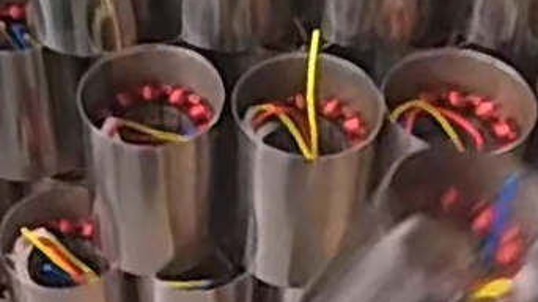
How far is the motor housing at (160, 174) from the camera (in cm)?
75.9
